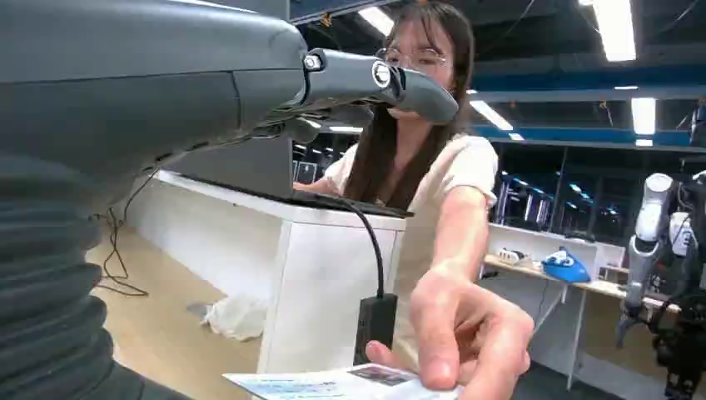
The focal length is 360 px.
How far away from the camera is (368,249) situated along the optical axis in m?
0.442

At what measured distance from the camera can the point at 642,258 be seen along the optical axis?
1.386 m

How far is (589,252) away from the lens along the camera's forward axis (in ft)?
6.800

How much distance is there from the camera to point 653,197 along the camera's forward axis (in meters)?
1.404

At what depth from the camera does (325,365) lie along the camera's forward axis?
428 mm

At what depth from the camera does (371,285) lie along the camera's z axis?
1.504 ft

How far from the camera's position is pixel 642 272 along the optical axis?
139.1 centimetres
